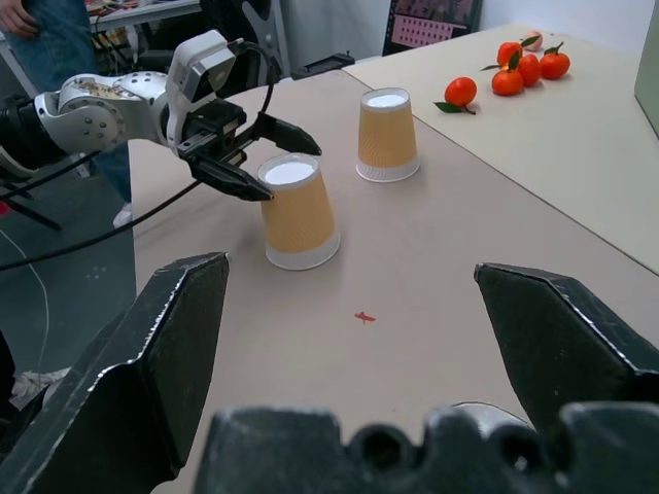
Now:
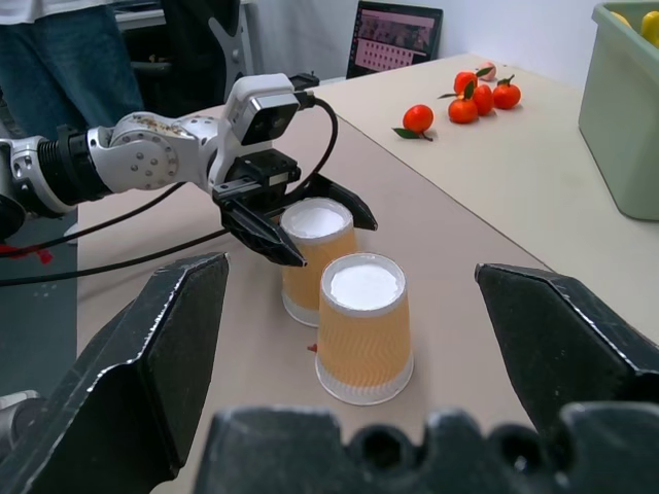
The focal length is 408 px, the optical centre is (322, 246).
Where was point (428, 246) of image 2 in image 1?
[474, 219]
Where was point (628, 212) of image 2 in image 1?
out of view
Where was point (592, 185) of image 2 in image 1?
[650, 155]
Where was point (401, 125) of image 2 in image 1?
[442, 99]
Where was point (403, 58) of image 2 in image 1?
[442, 32]
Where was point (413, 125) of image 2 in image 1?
[455, 98]
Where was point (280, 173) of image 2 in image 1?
moved
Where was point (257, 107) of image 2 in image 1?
moved
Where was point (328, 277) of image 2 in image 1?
moved
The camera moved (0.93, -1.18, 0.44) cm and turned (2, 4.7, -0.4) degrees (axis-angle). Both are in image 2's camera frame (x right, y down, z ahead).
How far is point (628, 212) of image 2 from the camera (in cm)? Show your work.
In image 1: out of view, so can't triangulate
Depth by eye ≈ 40.5 cm
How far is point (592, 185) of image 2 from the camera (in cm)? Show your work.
In image 1: (650, 155)
Lens distortion: small
Without the rotation = (650, 155) rotated by (-2, -4.7, 0.4) degrees = (597, 177)
Parallax in y = 177 − 185 = -8 px, too small to triangulate
Depth by eye ≈ 46.3 cm
